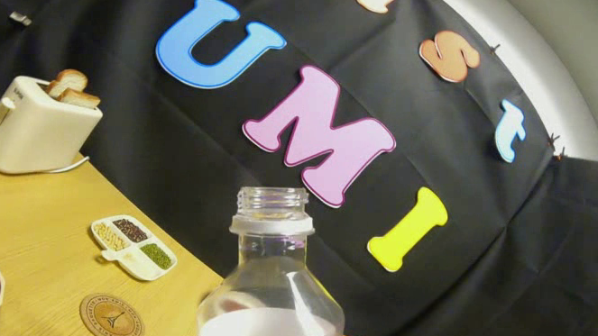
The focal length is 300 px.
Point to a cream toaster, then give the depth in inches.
(x=36, y=129), 12.9 inches
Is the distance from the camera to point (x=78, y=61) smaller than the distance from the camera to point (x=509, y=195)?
Yes.
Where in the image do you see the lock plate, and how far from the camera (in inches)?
I don't see the lock plate anywhere in the frame.
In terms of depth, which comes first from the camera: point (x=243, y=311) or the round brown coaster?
Point (x=243, y=311).
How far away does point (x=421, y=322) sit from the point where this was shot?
31.9 inches.
